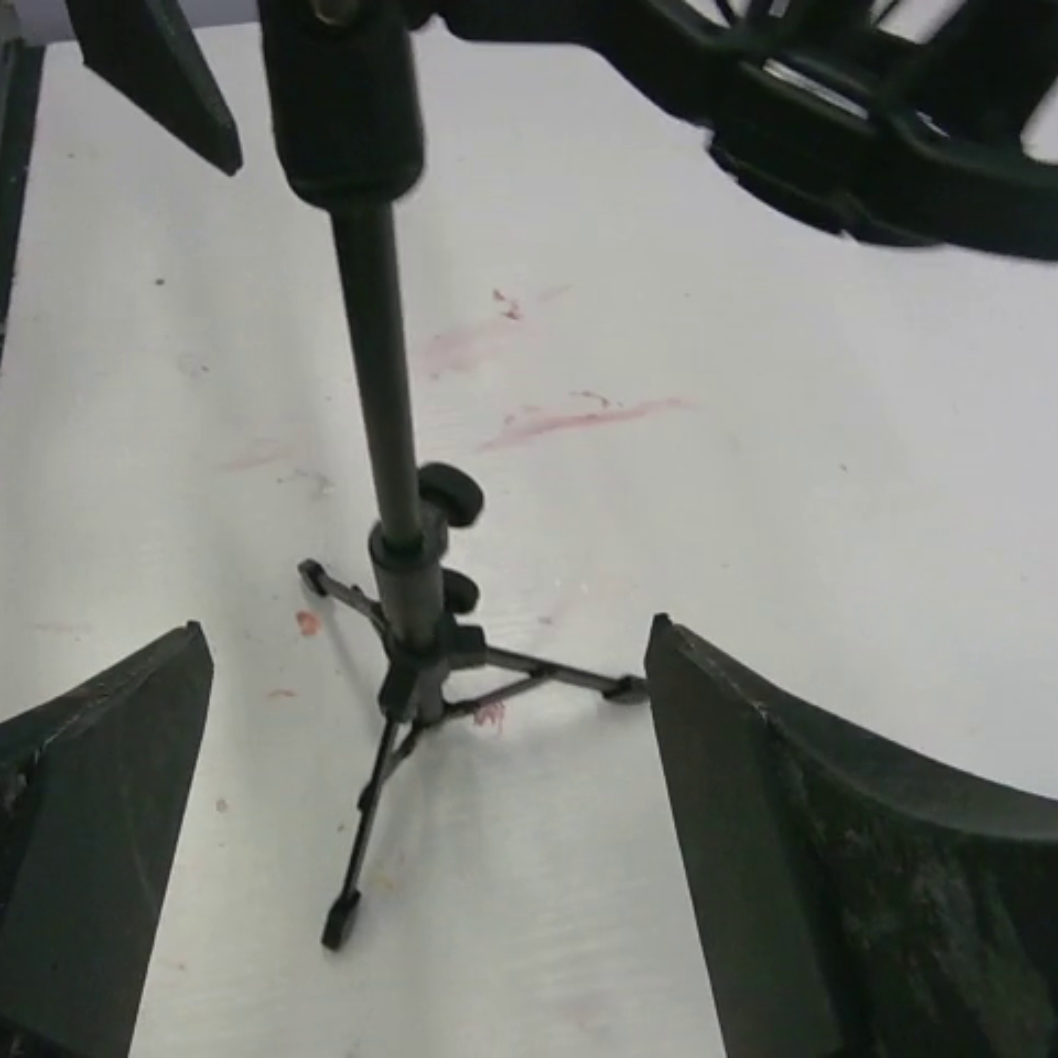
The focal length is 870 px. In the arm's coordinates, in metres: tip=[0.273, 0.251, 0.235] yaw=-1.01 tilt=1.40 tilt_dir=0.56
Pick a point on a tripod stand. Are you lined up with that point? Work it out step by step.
Tripod stand: at (340, 78)
Going straight down, the gripper lands at: (442, 870)
Offset right in the image ≈ -0.010 m
Offset up in the image ≈ 0.050 m
Image right, in the arm's axes = (cos(yaw), sin(yaw)) = (cos(-1.01), sin(-1.01)) = (0.532, -0.847)
Image up, in the arm's axes = (-sin(yaw), cos(yaw)) = (0.847, 0.532)
Move = offset right × image right + offset up × image up = -0.010 × (0.532, -0.847) + 0.050 × (0.847, 0.532) = (0.037, 0.035) m
Target = tip + move = (0.273, 0.251) + (0.037, 0.035) = (0.310, 0.286) m
Distance to move = √(0.037² + 0.035²) = 0.051 m
Lined up (within 0.02 m)? 0.051 ≥ 0.02, so no
